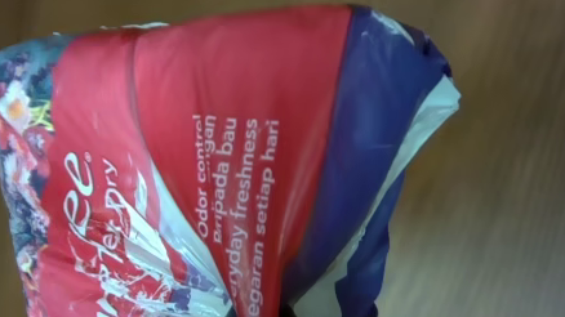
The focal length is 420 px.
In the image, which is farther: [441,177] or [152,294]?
[441,177]

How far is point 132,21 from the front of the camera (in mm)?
359

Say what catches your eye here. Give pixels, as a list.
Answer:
- red-and-purple packet [214,188]

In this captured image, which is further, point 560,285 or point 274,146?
point 560,285

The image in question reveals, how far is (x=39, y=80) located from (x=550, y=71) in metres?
0.277

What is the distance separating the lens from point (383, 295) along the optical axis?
0.963 ft

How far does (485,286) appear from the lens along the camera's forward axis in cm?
27.4

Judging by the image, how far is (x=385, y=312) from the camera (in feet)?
0.962

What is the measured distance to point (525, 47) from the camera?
0.268 metres

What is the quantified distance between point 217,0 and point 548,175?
265 mm

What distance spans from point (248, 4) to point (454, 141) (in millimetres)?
182

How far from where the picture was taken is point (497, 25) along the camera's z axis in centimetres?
27.3

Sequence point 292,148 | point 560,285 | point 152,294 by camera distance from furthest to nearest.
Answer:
point 560,285
point 152,294
point 292,148

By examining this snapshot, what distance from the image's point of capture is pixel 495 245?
0.893 ft

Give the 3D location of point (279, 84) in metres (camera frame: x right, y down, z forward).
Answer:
(-0.001, -0.015, 0.087)

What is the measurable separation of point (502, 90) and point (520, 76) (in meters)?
0.013

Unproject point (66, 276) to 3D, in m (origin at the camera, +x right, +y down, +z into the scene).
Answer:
(-0.064, 0.035, 0.118)

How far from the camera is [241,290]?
7.8cm
